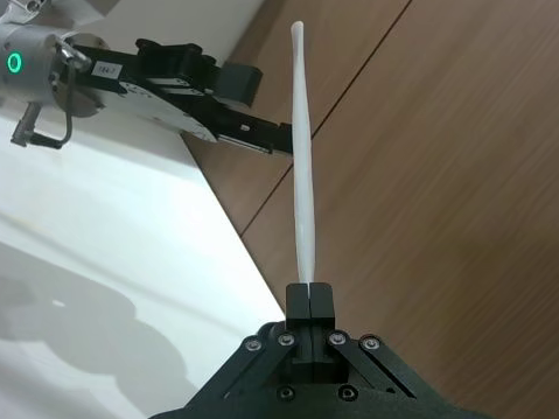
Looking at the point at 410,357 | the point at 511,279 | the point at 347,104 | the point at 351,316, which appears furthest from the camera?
the point at 347,104

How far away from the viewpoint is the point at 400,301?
0.56 metres

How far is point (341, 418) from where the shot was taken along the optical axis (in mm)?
108

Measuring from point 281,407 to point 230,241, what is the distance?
2.159 ft

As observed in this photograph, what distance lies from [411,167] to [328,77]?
0.22 m

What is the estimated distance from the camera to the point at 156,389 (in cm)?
43.4

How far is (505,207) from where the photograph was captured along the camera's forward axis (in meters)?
0.49

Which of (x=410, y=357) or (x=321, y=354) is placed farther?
(x=410, y=357)

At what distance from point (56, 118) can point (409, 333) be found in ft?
2.00

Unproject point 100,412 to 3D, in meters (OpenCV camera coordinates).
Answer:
(-0.147, 0.167, 0.382)

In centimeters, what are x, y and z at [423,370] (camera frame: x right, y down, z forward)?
(16.1, 18.0, 52.1)

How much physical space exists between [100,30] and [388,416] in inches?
34.65

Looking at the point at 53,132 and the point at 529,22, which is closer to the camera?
the point at 529,22

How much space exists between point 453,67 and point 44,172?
21.38 inches

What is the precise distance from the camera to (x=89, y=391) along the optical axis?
15.40 inches

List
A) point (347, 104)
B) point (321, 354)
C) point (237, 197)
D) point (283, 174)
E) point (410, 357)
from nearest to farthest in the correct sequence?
point (321, 354) → point (410, 357) → point (347, 104) → point (283, 174) → point (237, 197)

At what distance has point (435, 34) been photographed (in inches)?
23.22

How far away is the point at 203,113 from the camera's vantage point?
10.58 inches

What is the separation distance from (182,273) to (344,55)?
40.8cm

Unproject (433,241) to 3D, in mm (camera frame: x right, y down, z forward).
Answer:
(183, 37, 546)

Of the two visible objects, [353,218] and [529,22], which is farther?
[353,218]

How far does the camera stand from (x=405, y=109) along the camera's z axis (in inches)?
23.90

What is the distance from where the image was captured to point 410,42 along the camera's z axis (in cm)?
61.7
